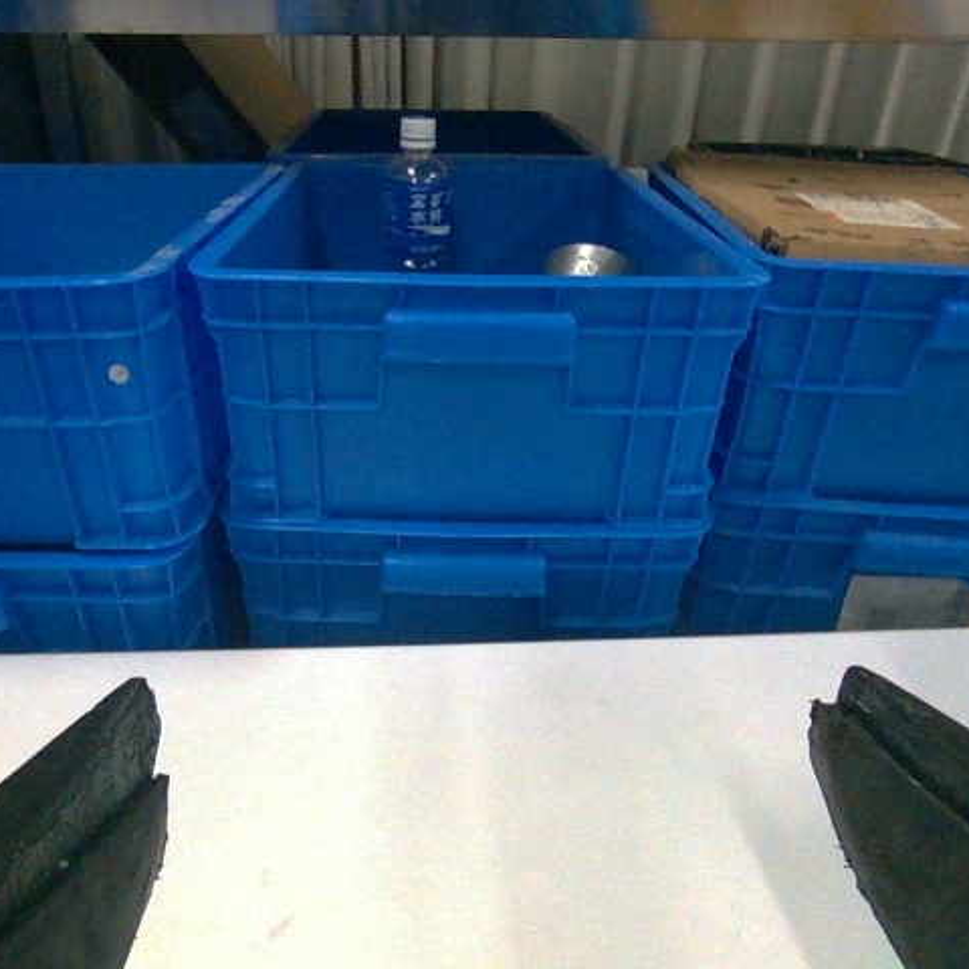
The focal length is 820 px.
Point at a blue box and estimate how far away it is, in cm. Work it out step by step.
Position in the image: (485, 392)
Opposite edges: (217, 341), (739, 341)
Apparent size = 739 - 217 = 522 px
Real size ≈ 29.0 cm
Distance = focal length × real size / apparent size = 820 × 29.0 / 522 = 45.6 cm
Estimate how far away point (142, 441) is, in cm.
44.2
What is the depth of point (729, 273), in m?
0.47
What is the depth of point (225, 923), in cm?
33.7
